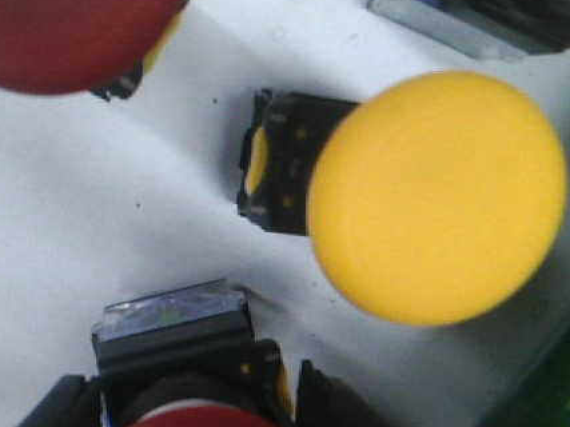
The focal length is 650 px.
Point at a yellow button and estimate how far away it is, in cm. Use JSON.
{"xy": [435, 199], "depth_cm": 9.4}
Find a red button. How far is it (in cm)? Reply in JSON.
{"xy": [35, 36], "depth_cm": 8.2}
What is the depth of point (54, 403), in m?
0.109
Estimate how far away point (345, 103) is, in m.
0.131
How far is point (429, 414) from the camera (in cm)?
19.2
